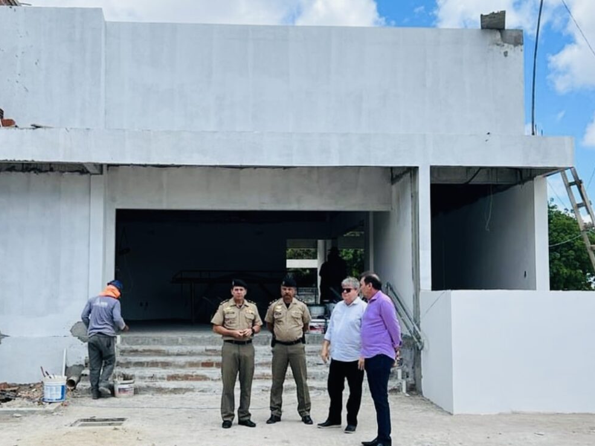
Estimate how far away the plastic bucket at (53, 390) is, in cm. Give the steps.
Edges: (54, 375), (54, 402)
Real size ≈ 35.4 cm
Size in pixels = 402 − 375 = 27 px
Focal length ≈ 670 px
Distance from the camera = focal length × real size ÷ size in pixels = 670 × 35.4 ÷ 27 = 878.4 cm
